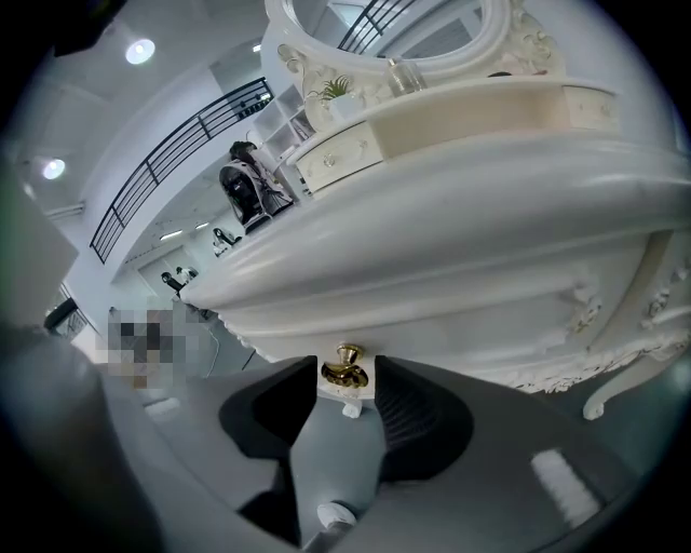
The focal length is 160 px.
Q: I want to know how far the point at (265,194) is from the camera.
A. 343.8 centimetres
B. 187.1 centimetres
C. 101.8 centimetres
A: C. 101.8 centimetres
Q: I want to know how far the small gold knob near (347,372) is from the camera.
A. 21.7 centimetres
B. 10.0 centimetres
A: B. 10.0 centimetres
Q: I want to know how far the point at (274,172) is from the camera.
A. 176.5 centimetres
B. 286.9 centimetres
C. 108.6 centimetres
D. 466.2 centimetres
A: C. 108.6 centimetres
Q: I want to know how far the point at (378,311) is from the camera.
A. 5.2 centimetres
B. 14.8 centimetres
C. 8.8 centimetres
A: C. 8.8 centimetres
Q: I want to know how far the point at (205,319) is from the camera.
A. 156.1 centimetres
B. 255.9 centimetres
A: B. 255.9 centimetres
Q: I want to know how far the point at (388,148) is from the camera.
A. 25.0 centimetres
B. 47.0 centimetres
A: A. 25.0 centimetres
